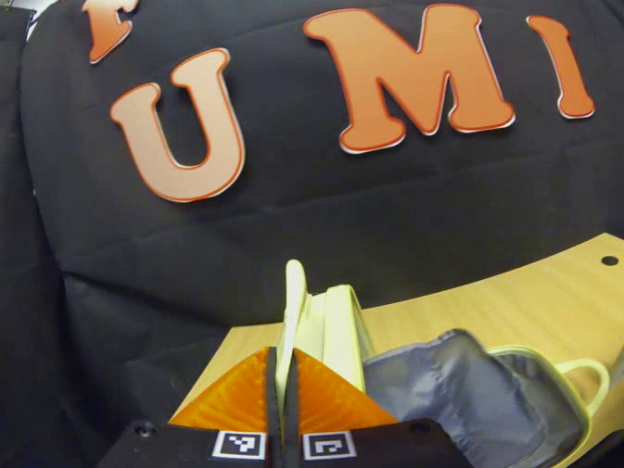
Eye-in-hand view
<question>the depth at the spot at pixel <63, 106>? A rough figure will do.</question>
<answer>~0.46 m</answer>
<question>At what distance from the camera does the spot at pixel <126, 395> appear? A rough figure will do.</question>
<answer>~0.54 m</answer>
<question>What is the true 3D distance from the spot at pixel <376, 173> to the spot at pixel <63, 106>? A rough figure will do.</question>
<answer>~0.74 m</answer>
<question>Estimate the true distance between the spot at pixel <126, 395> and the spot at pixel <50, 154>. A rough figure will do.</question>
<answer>~0.73 m</answer>
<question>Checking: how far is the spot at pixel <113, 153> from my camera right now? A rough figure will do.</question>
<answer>~0.50 m</answer>
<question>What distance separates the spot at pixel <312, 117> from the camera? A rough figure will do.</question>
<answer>~0.47 m</answer>
